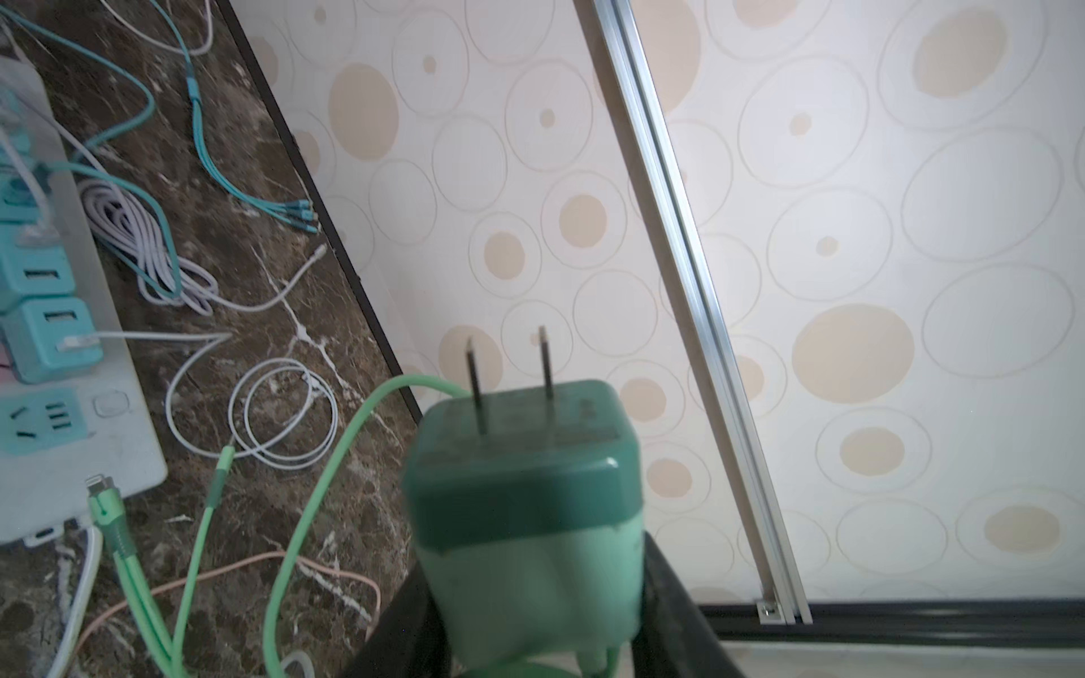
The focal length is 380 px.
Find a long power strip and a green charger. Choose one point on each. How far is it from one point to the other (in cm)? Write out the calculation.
Long power strip: at (103, 439), depth ≈ 25.9 cm
Green charger: at (521, 481), depth ≈ 5.9 cm
Difference in the image plane ≈ 30.1 cm
Depth difference = 25.9 − 5.9 = 20.0 cm
Total distance = √(difference in the image plane² + depth difference²) = √(30.1² + 20.0²) = 36.1 cm
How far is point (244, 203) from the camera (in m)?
0.418
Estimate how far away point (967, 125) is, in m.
0.324
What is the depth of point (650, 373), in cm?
48.0
